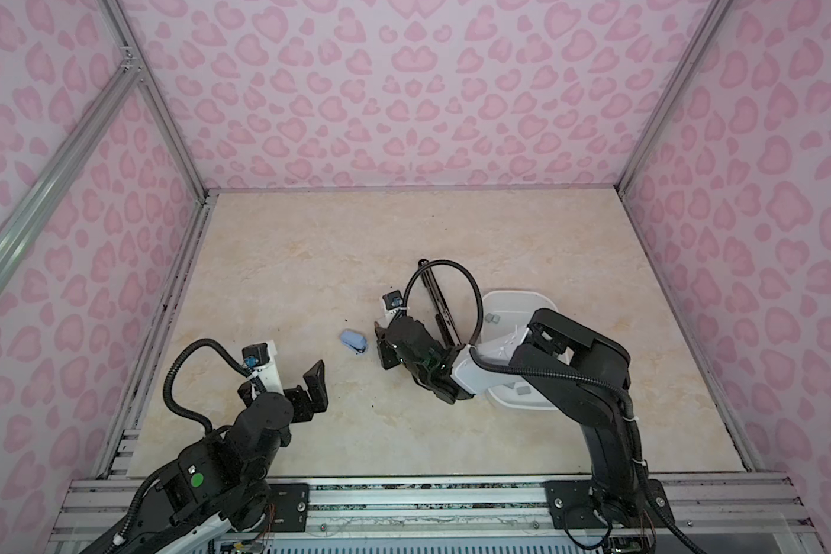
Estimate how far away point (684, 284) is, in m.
1.037
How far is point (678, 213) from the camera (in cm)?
105.8
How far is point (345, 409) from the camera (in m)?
0.860
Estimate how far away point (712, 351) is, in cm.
95.6
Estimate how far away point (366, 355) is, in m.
0.929
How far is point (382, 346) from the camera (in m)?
0.849
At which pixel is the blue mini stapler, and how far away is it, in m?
(357, 342), 0.915 m
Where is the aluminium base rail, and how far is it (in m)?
(736, 505), 0.763 m
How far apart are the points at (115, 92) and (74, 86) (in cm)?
7.3
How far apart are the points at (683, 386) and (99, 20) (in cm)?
135.5
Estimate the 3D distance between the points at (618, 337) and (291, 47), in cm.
94.5
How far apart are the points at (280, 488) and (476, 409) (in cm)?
38.1
